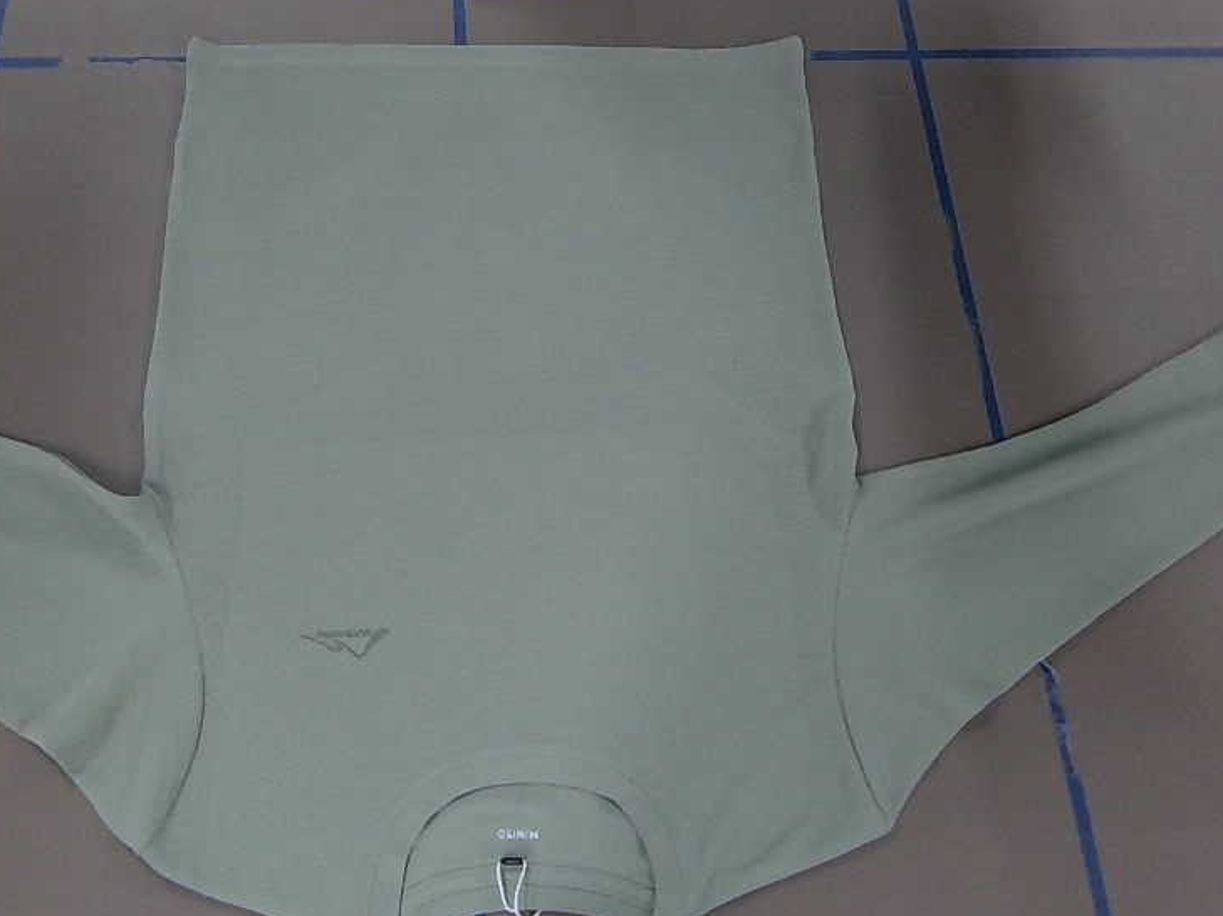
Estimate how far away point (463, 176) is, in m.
0.945
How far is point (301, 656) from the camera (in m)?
0.782
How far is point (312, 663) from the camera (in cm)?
78.1
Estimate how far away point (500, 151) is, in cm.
95.7
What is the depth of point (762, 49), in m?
1.005
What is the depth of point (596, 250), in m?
0.921
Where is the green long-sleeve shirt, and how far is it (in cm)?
(497, 566), 81.4 cm
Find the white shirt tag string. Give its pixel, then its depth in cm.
(522, 871), 72.6 cm
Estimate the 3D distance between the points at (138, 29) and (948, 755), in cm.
85.7
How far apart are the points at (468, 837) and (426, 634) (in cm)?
13.2
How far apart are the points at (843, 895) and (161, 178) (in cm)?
72.3
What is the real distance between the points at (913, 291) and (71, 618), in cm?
67.1
